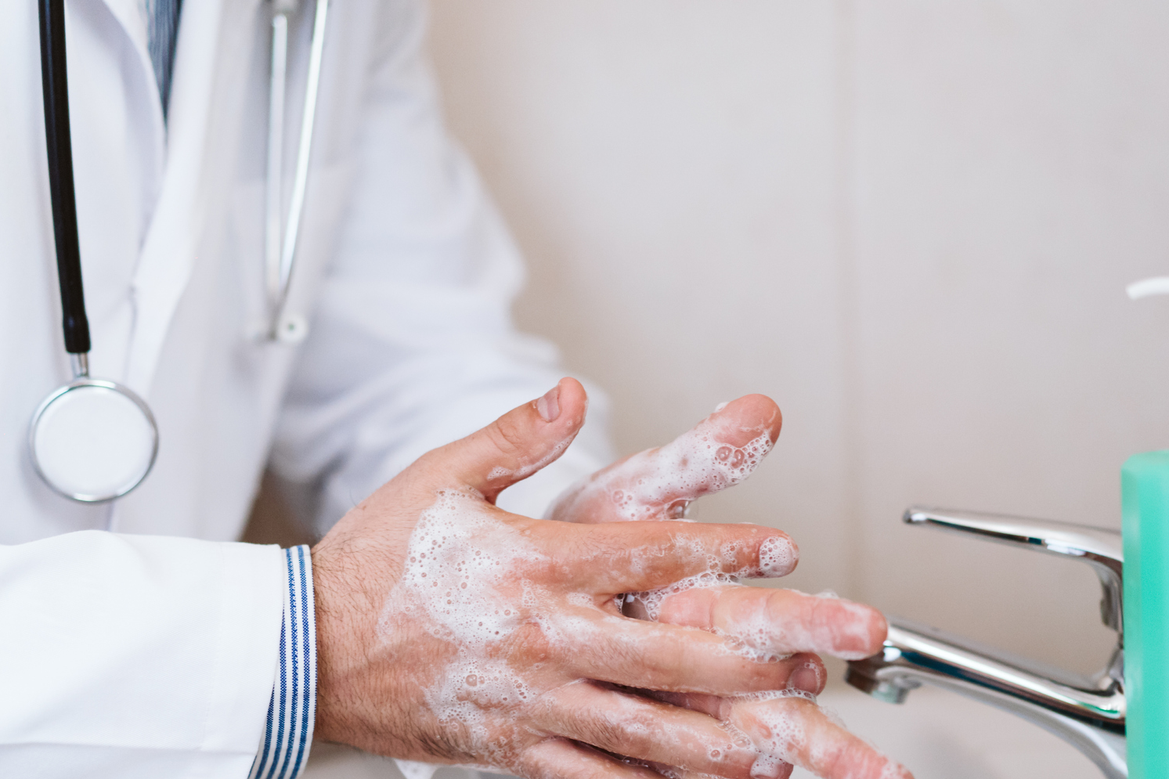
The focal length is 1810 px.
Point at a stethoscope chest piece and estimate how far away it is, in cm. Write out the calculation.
Location: (93, 440)
Edge pixels: (30, 435), (155, 445)
Size in the image = √((155 - 30)² + (445 - 435)²) = 125 px
Physical size ≈ 4.6 cm
Depth = focal length × physical size / size in the image = 1810 × 4.6 / 125 = 66.6 cm
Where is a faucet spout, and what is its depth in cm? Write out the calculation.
Location: (1013, 674)
Edge pixels: (890, 621), (1123, 701)
Size in the image = √((1123 - 890)² + (701 - 621)²) = 246 px
Physical size ≈ 8.6 cm
Depth = focal length × physical size / size in the image = 1810 × 8.6 / 246 = 63.3 cm
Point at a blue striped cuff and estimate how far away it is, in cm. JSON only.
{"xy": [291, 679], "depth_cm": 59.7}
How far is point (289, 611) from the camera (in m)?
0.597
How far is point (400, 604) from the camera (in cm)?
60.8
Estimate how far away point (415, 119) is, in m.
0.876
